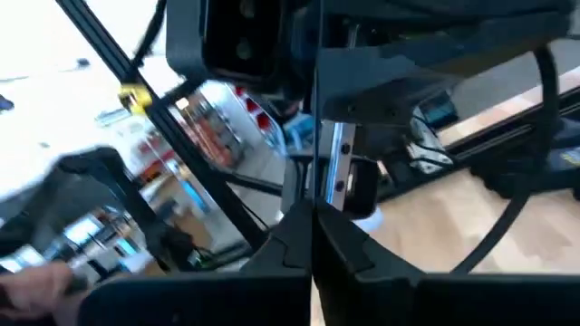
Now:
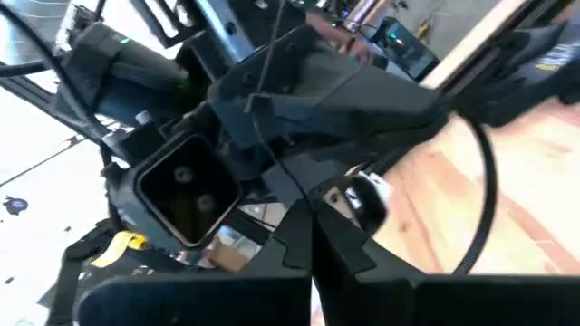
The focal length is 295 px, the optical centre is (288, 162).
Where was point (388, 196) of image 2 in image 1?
[377, 225]
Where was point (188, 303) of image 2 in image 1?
on the gripper
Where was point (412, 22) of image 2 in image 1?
hidden
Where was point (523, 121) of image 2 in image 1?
[532, 201]
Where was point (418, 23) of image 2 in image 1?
hidden
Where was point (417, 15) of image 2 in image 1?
hidden
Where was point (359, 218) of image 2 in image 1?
moved
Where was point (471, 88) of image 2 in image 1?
[493, 152]
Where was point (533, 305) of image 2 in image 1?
on the gripper
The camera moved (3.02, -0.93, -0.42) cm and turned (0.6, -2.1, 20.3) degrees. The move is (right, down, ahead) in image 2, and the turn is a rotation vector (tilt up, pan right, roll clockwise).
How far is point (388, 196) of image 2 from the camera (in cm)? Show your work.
In image 1: (377, 225)
Lens distortion: small
With the camera's turn undone = (377, 225) rotated by (-0.6, 2.1, -20.3) degrees = (406, 192)
Shift in x = 406 - 388 = 18 px
Pixels from centre = 406 - 288 = 118 px
Depth = (focal length * move right - pixels from centre * move ahead) / shift = (295 * 3.02 - 118 * (-0.42)) / 18 = (890.9 - (-49.56)) / 18 = 940.46 / 18 = 52.2 cm
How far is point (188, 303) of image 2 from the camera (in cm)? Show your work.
In image 1: it moves with the camera, so can't triangulate
Depth ≈ 3.6 cm
